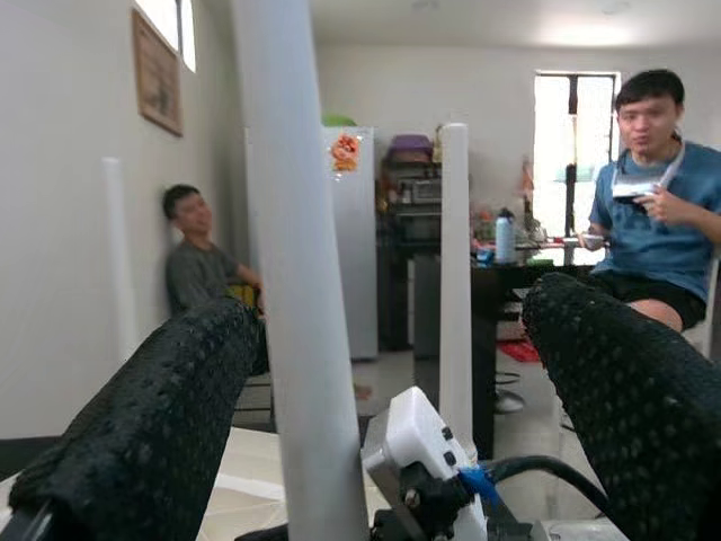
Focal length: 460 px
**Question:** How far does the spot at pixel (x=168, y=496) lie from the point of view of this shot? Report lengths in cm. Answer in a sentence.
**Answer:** The camera is separated from the spot at pixel (x=168, y=496) by 6.1 centimetres.

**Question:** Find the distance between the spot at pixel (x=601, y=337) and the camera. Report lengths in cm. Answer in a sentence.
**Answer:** The depth of the spot at pixel (x=601, y=337) is 7.5 centimetres.

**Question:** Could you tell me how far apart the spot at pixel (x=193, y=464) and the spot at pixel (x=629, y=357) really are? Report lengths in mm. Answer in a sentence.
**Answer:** The actual distance between the spot at pixel (x=193, y=464) and the spot at pixel (x=629, y=357) is close to 66 millimetres.

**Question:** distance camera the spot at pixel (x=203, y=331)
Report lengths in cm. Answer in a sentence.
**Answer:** In camera coordinates, the spot at pixel (x=203, y=331) has a depth of 7.8 centimetres.

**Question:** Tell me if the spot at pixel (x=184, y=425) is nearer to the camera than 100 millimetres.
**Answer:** Yes.

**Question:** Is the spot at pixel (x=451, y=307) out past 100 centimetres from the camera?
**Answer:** No.

